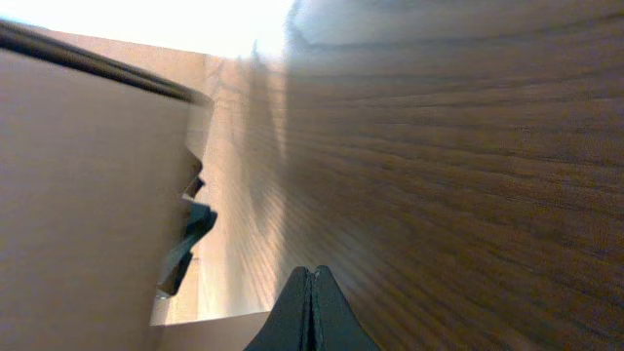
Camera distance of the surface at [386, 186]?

4.8 inches.

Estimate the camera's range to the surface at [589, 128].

2.5 inches.

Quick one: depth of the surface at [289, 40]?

8.9 inches.

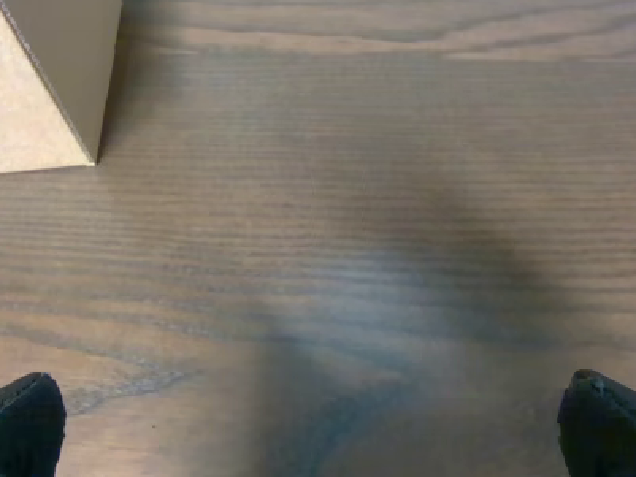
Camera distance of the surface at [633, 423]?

3.0 inches.

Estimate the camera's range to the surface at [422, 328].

8.0 inches.

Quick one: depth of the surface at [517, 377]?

7.6 inches.

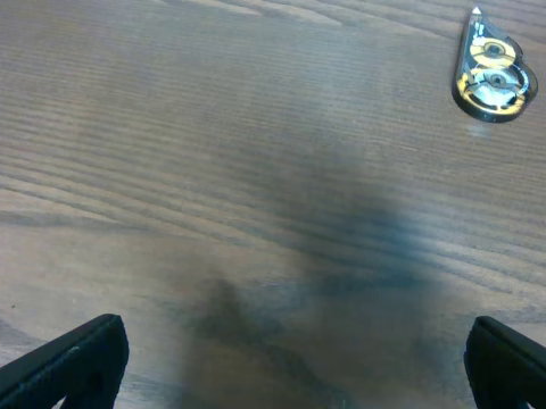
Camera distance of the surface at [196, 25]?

10.7 inches.

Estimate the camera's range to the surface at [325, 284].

7.0 inches.

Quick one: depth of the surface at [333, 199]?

7.9 inches.

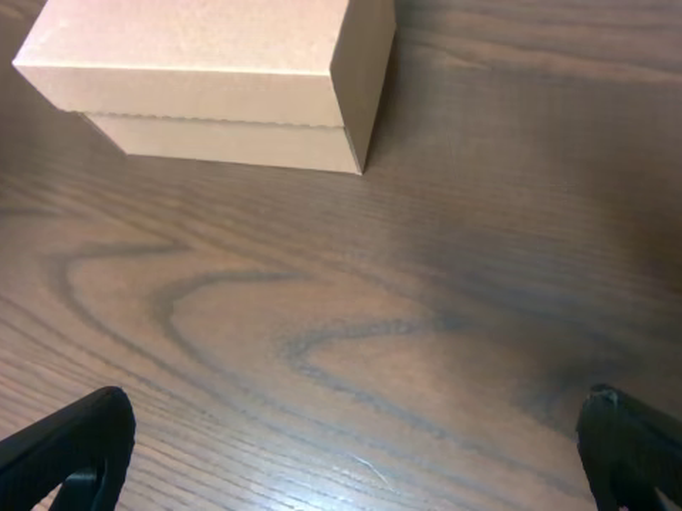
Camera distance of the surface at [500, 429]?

9.4 inches.

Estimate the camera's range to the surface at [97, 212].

13.7 inches.

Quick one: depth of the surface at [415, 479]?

9.4 inches.

